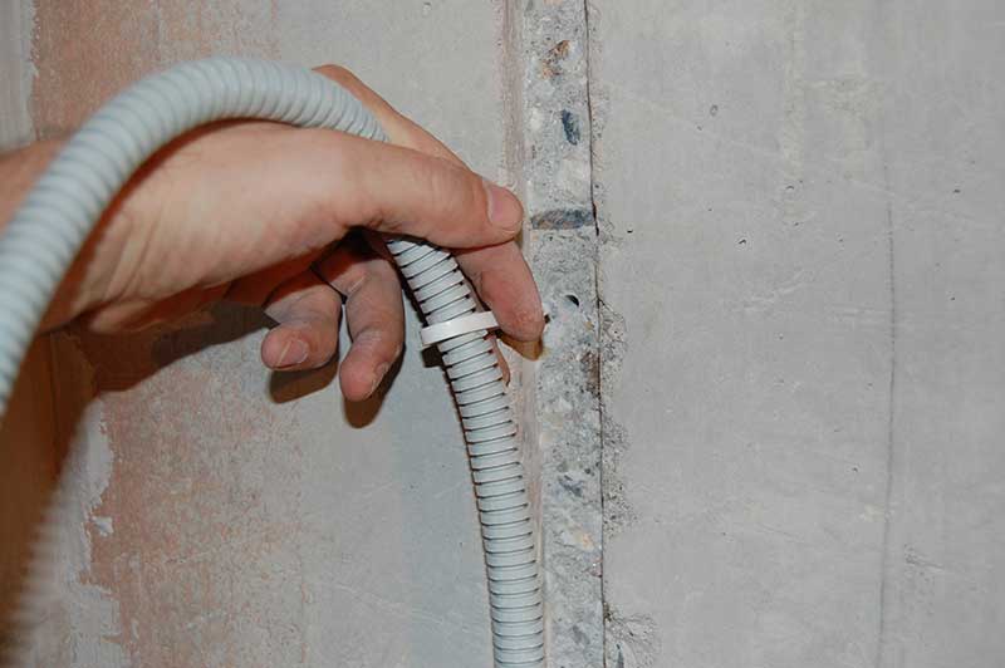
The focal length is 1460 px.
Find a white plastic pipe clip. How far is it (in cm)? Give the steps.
Pixel: (456, 328)
Endpoints: (418, 337), (494, 317)
Apparent size = sqrt((494 - 418)^2 + (337 - 317)^2) = 79 px
True size: about 2.5 cm
Distance from the camera = focal length * true size / apparent size = 1460 * 2.5 / 79 = 46.2 cm
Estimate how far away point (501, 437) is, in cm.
47.7
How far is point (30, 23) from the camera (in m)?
0.568
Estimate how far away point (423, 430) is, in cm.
51.2
